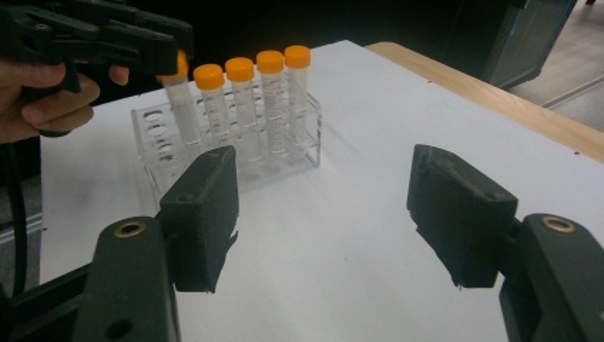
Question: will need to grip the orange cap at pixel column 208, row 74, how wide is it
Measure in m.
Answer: 0.020 metres

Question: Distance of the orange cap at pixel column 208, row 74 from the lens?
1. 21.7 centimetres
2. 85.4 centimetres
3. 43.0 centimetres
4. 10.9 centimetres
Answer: 1. 21.7 centimetres

